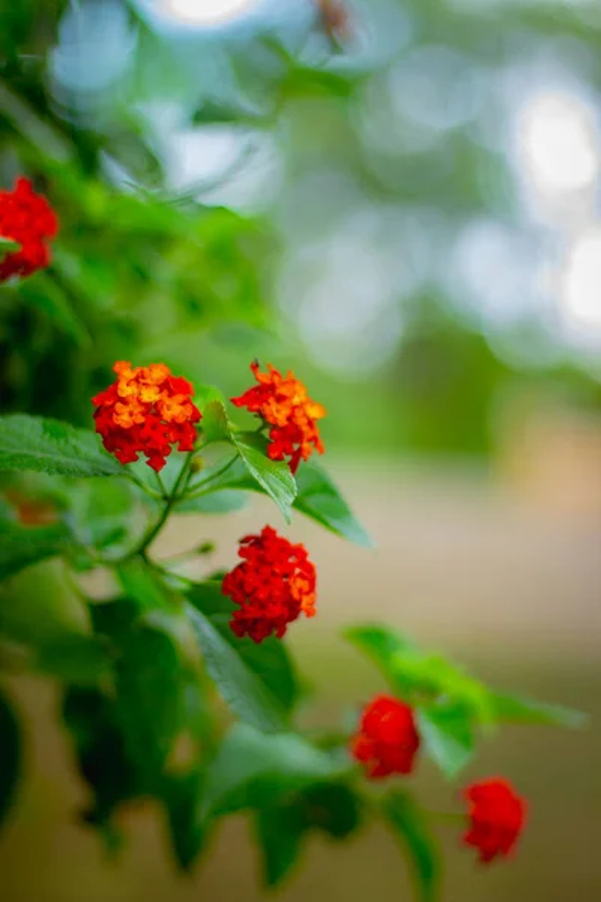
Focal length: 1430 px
1. Before I do anything, I need to know how wide the green stem at (164, 511) is. [centimetres] Reply in plain English.
A grasp on the green stem at (164, 511) requires a jaw opening of about 0.2 cm.
2. What is the Euclidean distance between the sunlit leaf at (263, 767) and the green stem at (164, 511) (centimetres)? Reply in plain English.
Straight-line distance, the sunlit leaf at (263, 767) to the green stem at (164, 511): 11.0 cm.
